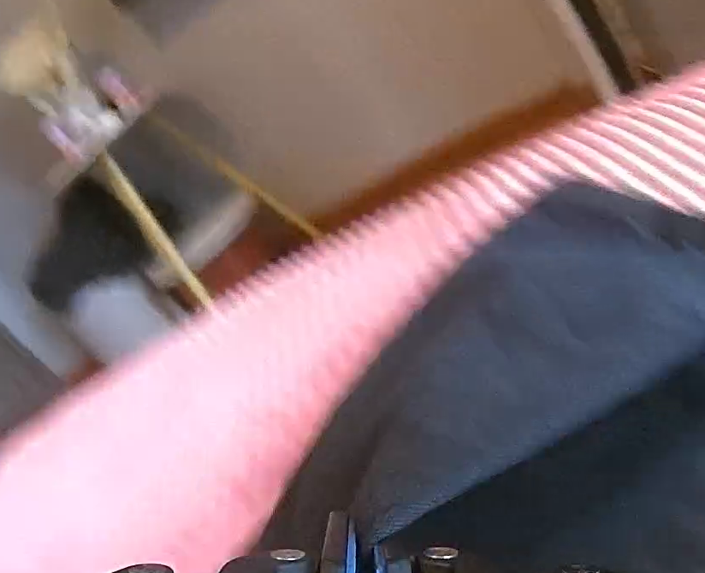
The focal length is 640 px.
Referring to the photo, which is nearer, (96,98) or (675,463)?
(675,463)

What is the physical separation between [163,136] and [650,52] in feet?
4.742

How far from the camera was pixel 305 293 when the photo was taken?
498 millimetres

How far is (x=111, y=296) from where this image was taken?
1965 millimetres

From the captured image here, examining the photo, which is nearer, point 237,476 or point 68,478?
point 237,476

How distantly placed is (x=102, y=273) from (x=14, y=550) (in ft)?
5.099

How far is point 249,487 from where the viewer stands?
1.158 ft

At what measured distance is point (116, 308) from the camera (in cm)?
197.3

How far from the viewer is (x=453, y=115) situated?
6.134 ft

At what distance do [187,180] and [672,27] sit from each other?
1.509 metres

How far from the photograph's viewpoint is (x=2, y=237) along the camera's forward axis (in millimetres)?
2446

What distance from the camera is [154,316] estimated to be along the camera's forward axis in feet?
6.570

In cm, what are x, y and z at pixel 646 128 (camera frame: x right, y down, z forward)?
(18.3, -10.6, 37.5)

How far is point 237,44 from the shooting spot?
1.855 metres

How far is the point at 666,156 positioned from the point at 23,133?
7.615 feet

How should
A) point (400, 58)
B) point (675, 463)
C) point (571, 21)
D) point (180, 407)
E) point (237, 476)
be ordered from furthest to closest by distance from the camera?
1. point (400, 58)
2. point (571, 21)
3. point (180, 407)
4. point (237, 476)
5. point (675, 463)

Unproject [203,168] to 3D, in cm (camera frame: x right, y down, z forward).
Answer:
(-48.1, -39.1, 205.7)

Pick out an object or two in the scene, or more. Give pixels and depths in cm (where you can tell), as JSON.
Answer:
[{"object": "small side table", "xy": [156, 231], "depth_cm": 174.1}, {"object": "dark garment", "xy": [89, 249], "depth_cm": 196.0}, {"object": "pants", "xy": [594, 351]}]
